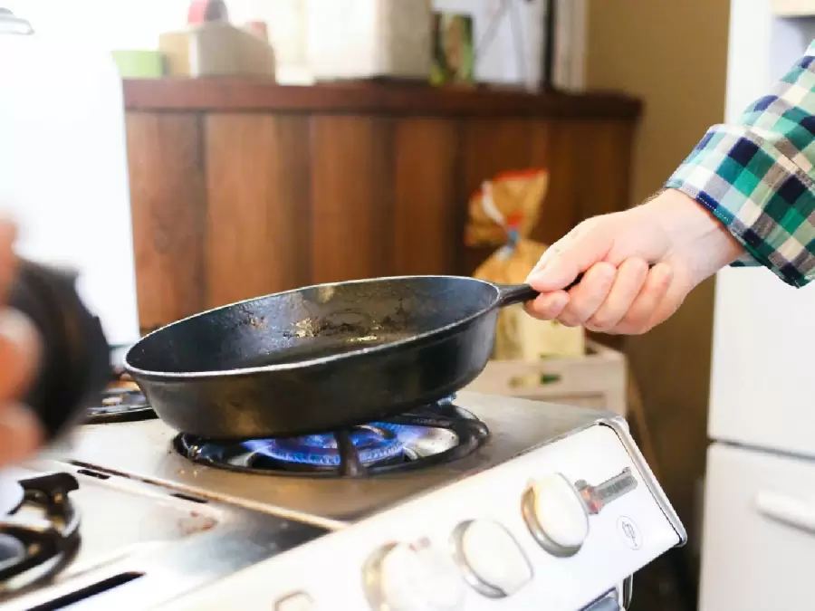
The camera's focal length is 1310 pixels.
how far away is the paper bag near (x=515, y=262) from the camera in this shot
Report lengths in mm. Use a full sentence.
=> Along the camera's viewing axis, the paper bag near (x=515, y=262) is 1530 mm out.
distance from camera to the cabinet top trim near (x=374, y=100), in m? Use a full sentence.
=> Looking through the camera, the cabinet top trim near (x=374, y=100) is about 1.513 m away.
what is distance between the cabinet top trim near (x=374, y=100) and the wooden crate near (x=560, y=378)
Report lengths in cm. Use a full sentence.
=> The Euclidean distance from the cabinet top trim near (x=374, y=100) to the wooden crate near (x=560, y=378) measures 38.5 cm.
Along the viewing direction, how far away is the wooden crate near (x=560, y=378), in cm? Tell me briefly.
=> The wooden crate near (x=560, y=378) sits 148.1 cm from the camera.
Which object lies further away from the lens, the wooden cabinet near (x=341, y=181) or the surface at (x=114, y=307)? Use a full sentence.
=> From the camera's viewpoint, the farther of the wooden cabinet near (x=341, y=181) and the surface at (x=114, y=307) is the wooden cabinet near (x=341, y=181).
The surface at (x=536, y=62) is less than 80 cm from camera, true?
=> No
